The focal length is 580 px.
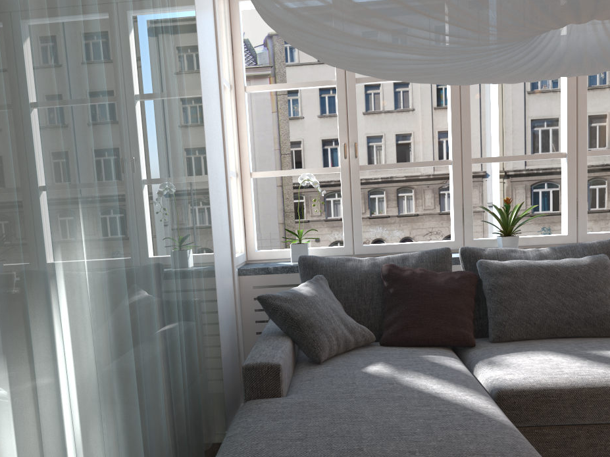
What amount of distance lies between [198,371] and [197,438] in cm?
27

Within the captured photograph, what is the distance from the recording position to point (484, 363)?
2.50 meters

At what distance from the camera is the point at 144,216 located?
71.7 inches

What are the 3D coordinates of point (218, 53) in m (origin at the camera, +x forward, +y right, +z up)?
(3.22, -0.47, 0.94)

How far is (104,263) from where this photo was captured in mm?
1483

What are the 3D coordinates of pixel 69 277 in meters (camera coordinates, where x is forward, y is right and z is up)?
(1.28, -0.52, -0.11)

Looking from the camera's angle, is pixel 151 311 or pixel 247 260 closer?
pixel 151 311

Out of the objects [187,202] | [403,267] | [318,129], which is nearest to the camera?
[187,202]

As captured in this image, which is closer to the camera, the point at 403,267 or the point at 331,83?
the point at 403,267

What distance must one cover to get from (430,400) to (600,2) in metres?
1.37

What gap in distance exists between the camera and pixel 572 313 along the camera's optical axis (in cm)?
278

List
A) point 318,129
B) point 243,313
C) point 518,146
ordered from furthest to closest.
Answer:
point 318,129
point 518,146
point 243,313

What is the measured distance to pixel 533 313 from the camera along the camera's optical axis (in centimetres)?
279

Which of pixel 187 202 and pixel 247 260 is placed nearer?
pixel 187 202

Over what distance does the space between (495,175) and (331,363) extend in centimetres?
2608

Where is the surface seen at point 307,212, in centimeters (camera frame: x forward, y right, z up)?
(6126, 27, 162)

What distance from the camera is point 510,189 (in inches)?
2031

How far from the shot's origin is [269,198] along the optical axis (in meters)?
61.3

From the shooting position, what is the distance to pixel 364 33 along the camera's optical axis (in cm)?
123

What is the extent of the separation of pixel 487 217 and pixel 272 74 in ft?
84.0

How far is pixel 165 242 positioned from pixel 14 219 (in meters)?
0.94

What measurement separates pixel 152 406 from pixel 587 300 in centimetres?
211

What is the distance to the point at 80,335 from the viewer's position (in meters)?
1.31
